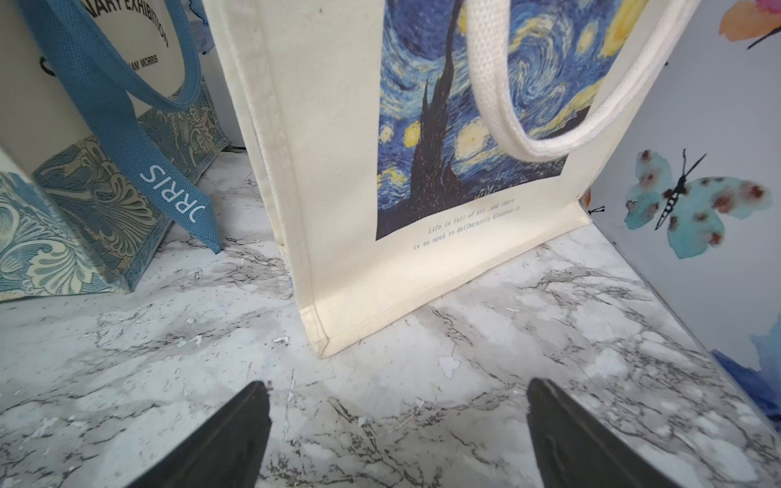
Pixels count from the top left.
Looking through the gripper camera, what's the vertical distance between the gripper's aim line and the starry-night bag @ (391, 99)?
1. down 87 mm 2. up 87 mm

2

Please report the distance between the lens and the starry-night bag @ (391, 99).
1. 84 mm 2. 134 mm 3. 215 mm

2

